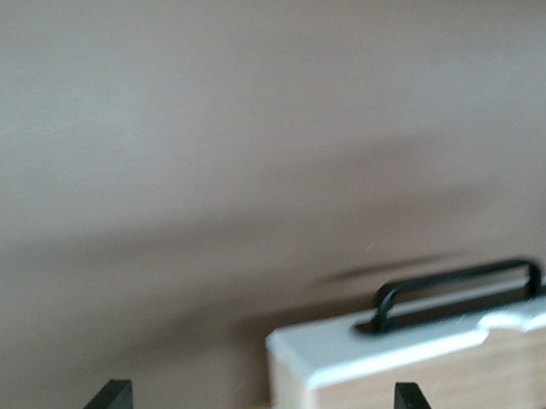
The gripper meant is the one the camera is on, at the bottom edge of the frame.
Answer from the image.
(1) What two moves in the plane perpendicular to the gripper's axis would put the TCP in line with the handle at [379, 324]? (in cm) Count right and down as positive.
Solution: (7.6, 3.0)
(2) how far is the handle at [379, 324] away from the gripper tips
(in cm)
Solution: 19.2
